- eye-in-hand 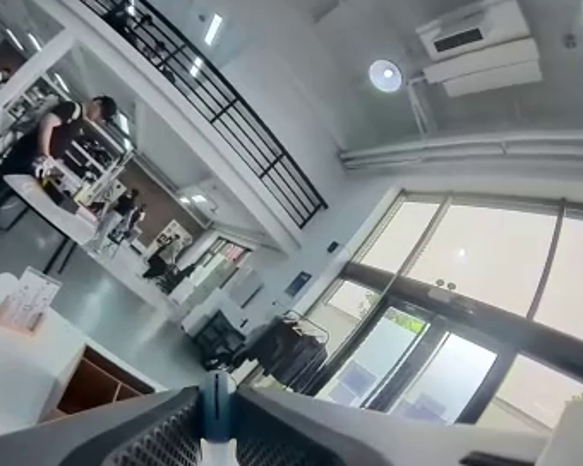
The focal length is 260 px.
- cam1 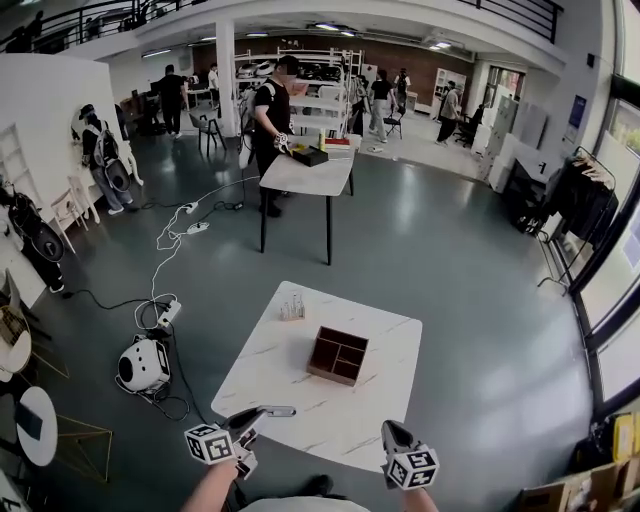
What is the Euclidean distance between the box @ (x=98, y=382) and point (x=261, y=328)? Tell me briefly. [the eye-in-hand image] The 3D distance between the box @ (x=98, y=382) and point (x=261, y=328) comes to 3.25 metres.
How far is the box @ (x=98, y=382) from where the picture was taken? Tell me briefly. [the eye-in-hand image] The box @ (x=98, y=382) has a depth from the camera of 0.34 metres.
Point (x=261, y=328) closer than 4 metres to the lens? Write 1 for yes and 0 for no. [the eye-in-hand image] 1
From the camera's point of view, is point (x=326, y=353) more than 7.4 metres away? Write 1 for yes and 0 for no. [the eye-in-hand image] 0
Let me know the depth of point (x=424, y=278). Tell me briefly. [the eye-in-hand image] In camera coordinates, point (x=424, y=278) has a depth of 3.37 metres.
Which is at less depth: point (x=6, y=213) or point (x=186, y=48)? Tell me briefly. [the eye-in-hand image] Between point (x=6, y=213) and point (x=186, y=48), the one that comes first in depth is point (x=6, y=213).
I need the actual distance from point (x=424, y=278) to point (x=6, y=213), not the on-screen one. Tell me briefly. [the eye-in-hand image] Between point (x=424, y=278) and point (x=6, y=213), the distance is 5.06 metres.
